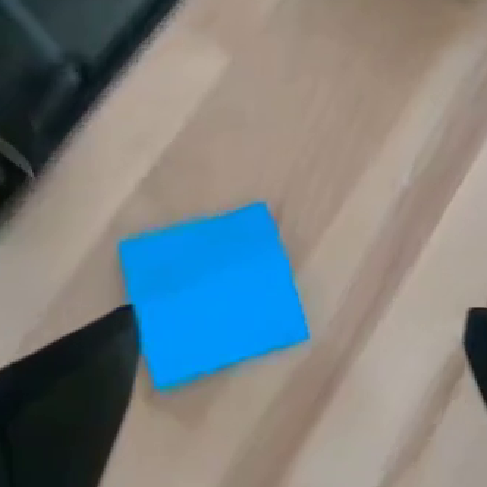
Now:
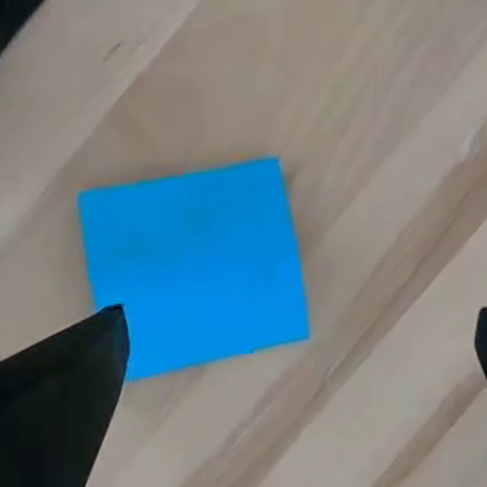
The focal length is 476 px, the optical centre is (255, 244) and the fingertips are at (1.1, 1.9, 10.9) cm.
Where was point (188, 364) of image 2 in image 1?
[217, 367]
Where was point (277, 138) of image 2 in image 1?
[263, 189]
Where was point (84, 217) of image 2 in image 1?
[124, 259]
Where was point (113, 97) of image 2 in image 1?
[141, 173]
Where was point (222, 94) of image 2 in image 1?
[220, 163]
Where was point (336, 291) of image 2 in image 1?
[325, 299]
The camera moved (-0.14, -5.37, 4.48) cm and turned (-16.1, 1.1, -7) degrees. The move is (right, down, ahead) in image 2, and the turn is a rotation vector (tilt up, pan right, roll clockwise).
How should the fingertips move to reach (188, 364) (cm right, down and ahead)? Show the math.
Match in image 1: (217, 367)
Lens distortion: small
Corrected for the turn = (217, 367) rotated by (16.1, -1.1, 7) degrees = (203, 225)
Disparity in y = 225 − 364 = -139 px
Pixels from centre = 225 − 244 = -19 px
Depth = (focal length × move down − pixels from centre × move ahead) ÷ disparity = (476 × (-5.37) − (-19) × 4.48) ÷ (-139) = (-2556.12 − (-85.12)) ÷ (-139) = -2471 ÷ (-139) = 17.8 cm
Right of the camera = (x − centre x) × depth ÷ focal length = (188 − 255) × 17.8 ÷ 476 = -2.5 cm
Down from the camera = (y − centre y) × depth ÷ focal length = (364 − 244) × 17.8 ÷ 476 = 4.5 cm
Offset = (right, down, depth) − fingertips = (-2.5, 4.5, 17.8) − (1.1, 1.9, 10.9) = (-3.6, 2.6, 6.9) cm
Would the fingertips close on that exact spot? no
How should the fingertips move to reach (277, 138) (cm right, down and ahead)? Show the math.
Match in image 1: (263, 189)
Lens distortion: small
Corrected for the turn = (263, 189) rotated by (16.1, -1.1, 7) degrees = (270, 46)
Disparity in y = 46 − 138 = -92 px
Pixels from centre = 46 − 244 = -198 px
Depth = (focal length × move down − pixels from centre × move ahead) ÷ disparity = (476 × (-5.37) − (-198) × 4.48) ÷ (-92) = (-2556.12 − (-887.04)) ÷ (-92) = -1669.08 ÷ (-92) = 18.1 cm
Right of the camera = (x − centre x) × depth ÷ focal length = (277 − 255) × 18.1 ÷ 476 = 0.8 cm
Down from the camera = (y − centre y) × depth ÷ focal length = (138 − 244) × 18.1 ÷ 476 = -4.0 cm
Offset = (right, down, depth) − fingertips = (0.8, -4.0, 18.1) − (1.1, 1.9, 10.9) = (-0.3, -5.9, 7.2) cm
Would the fingertips close on that exact spot? no
